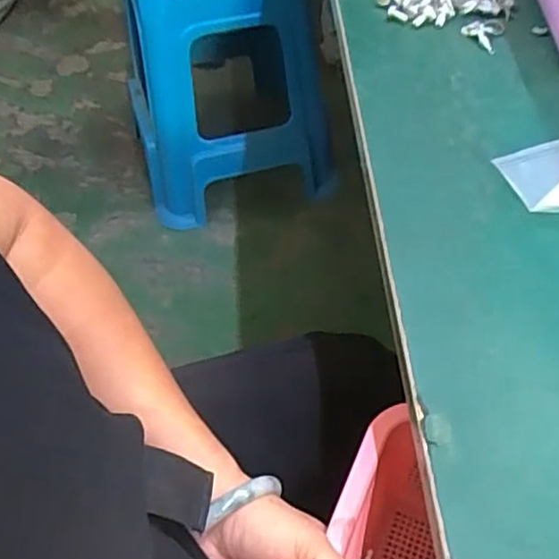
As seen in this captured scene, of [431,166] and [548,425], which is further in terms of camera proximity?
[431,166]

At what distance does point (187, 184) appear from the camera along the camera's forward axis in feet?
4.341

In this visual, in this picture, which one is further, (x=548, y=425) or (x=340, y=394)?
(x=340, y=394)

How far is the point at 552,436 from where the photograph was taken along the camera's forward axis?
0.309 metres

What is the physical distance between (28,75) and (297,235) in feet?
2.856

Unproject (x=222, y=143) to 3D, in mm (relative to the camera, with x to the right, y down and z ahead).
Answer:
(-109, -262, 1268)

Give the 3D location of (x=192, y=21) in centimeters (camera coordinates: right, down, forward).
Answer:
(-14.2, -42.7, 110.6)

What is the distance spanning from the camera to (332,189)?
1342mm

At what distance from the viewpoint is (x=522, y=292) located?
1.185 feet

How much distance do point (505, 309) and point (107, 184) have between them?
1265mm

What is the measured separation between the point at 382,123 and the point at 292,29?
0.816 meters

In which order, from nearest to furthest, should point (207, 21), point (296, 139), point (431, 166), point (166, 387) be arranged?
point (166, 387) → point (431, 166) → point (207, 21) → point (296, 139)

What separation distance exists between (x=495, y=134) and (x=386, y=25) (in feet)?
0.503

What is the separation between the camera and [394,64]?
49.7 centimetres

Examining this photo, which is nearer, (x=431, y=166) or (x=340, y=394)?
(x=431, y=166)

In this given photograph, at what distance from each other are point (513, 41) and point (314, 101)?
0.778 meters

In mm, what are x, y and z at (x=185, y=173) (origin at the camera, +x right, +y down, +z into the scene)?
(-186, -210, 1314)

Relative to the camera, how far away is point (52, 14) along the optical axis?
1.876 m

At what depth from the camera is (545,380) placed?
327mm

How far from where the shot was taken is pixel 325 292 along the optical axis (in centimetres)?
130.3

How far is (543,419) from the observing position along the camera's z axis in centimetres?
31.4

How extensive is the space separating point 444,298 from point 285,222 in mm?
1033

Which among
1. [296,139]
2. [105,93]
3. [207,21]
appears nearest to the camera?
[207,21]
